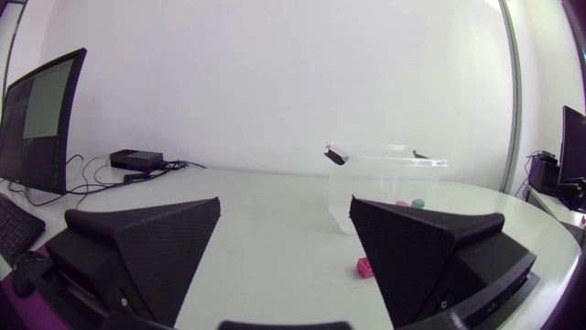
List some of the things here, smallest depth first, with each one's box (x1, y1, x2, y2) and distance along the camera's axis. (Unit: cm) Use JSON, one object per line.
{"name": "pink cube", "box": [356, 258, 374, 278], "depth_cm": 27.7}
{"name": "clear plastic box", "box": [327, 142, 448, 234], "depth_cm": 37.0}

